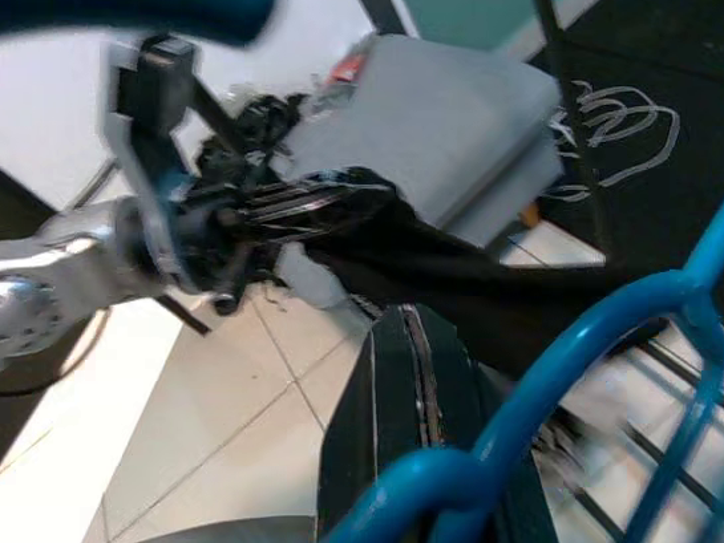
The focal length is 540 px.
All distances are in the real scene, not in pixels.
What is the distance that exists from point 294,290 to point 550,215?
21.39 inches

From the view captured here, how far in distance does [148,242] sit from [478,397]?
0.782 feet

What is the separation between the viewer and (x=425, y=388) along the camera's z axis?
2.99 inches

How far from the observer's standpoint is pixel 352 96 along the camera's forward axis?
105.5cm

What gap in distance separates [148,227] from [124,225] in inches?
0.62

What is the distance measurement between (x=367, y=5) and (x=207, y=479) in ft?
3.364

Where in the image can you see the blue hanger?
(571, 355)

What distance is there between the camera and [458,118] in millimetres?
859

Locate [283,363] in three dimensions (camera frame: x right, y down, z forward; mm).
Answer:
(-169, 197, 1158)

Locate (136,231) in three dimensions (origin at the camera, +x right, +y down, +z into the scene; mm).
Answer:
(-117, -21, 278)

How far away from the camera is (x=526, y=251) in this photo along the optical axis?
40.59 inches

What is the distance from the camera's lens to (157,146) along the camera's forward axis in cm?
27.1

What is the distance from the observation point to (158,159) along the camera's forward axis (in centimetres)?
27.0

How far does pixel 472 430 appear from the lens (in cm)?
7.2

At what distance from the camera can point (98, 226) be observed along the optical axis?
275mm

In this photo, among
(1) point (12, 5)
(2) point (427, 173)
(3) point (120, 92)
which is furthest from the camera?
(2) point (427, 173)

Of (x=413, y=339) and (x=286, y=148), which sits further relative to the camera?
(x=286, y=148)

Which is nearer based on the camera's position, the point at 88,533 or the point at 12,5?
the point at 12,5
